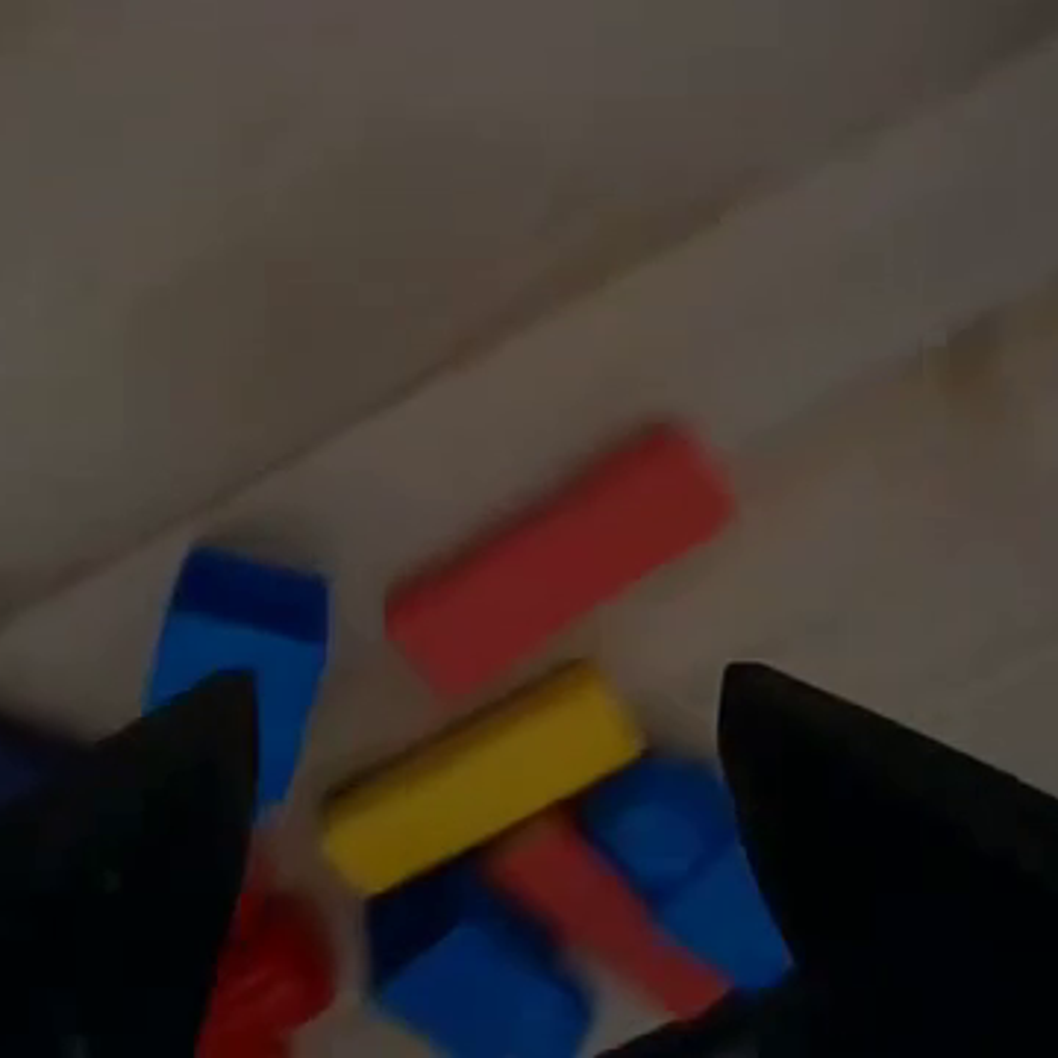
To grasp the red block at (645, 509), the gripper must open about 2.4 cm.
The overall length of the red block at (645, 509) works out to 7.7 cm.
Physically, the yellow block at (553, 736) is about 7.6 cm in length.
Width-wise, the yellow block at (553, 736) comes in at 2.6 cm.
Measured from the camera, the blue-and-red block at (656, 812) is 21.8 cm away.
Of the blue block at (245, 621) and the yellow block at (553, 736), the more remote from the camera is the yellow block.
